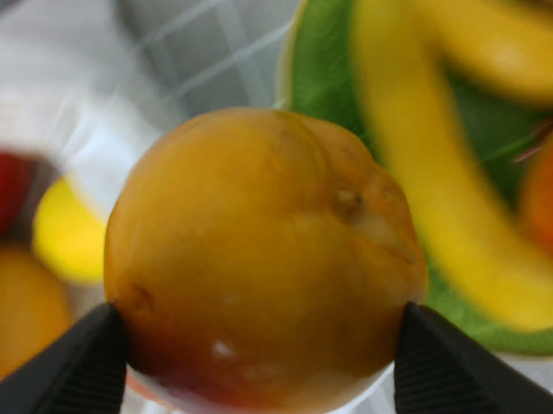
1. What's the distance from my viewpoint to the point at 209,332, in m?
The camera is 0.098 metres from the point at 209,332.
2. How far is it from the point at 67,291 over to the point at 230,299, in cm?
Roughly 22.8 centimetres in a straight line.
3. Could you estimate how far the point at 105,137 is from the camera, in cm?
That's 23.5 centimetres.
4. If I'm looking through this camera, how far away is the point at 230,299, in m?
Roughly 0.097 metres from the viewpoint.
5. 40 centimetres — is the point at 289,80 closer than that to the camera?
yes
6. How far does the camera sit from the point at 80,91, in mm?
Somewhere near 240 millimetres.
